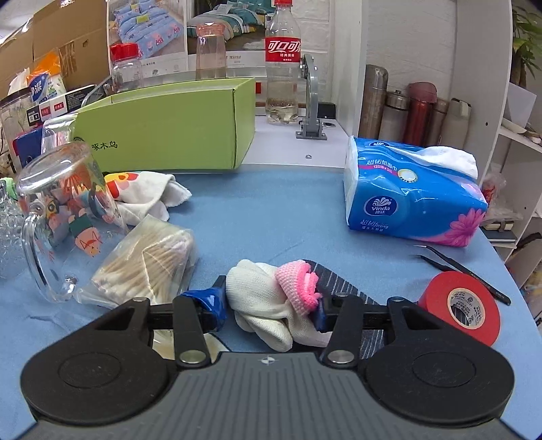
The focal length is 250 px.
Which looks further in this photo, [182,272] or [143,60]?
[143,60]

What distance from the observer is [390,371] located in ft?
0.15

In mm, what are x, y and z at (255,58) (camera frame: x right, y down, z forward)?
(-28, -356, 466)

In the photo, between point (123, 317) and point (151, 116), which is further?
point (151, 116)

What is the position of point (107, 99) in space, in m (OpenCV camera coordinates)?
(-0.293, -0.223, 0.352)

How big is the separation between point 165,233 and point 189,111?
137 millimetres

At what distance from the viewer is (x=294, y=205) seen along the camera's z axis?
24.4 centimetres

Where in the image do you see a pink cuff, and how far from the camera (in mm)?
[296,286], 114 mm

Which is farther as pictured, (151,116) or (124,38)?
(124,38)

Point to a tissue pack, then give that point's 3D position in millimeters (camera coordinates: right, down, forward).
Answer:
[410, 196], at (110, -20, 174)

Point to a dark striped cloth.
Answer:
(342,287)

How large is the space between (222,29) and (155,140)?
0.27 metres

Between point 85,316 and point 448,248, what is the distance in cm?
30.9

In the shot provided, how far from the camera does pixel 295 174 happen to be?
0.29 metres

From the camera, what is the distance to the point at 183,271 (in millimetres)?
165

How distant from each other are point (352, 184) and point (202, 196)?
151mm

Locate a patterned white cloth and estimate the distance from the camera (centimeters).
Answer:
[145, 193], 21.6 centimeters

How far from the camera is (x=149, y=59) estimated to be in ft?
1.46

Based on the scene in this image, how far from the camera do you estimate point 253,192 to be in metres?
0.26

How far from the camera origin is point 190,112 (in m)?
0.23

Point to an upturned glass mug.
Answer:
(64, 216)

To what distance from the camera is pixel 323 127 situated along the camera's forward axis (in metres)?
0.42

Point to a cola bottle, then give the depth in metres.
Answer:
(283, 64), 0.356 metres
